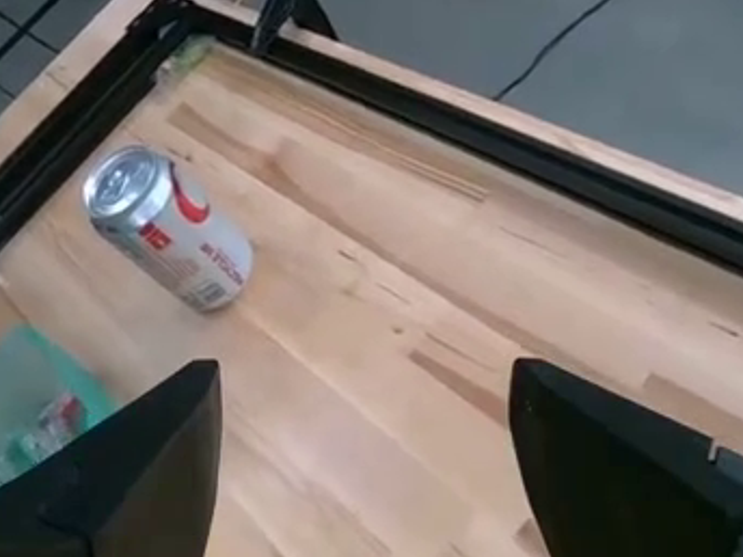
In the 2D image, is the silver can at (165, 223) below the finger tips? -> No.
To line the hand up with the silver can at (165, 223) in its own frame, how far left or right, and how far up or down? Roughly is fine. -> It's 4 in left and 3 in down.
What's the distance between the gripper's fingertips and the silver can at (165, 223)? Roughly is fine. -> About 13 in from the silver can at (165, 223).
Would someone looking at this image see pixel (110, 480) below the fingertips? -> Yes.
